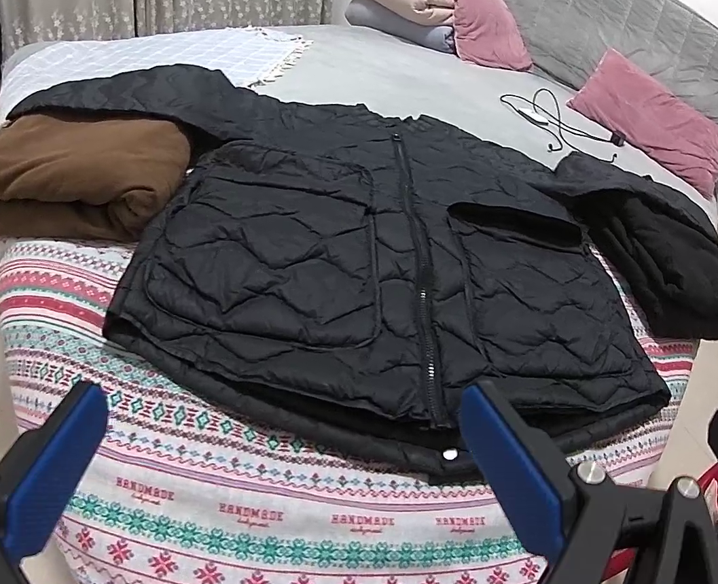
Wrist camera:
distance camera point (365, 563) 21.6 centimetres.
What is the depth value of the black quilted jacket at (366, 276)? 38.8 centimetres.
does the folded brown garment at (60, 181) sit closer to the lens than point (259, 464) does No.
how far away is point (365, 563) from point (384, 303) 22.1 centimetres.
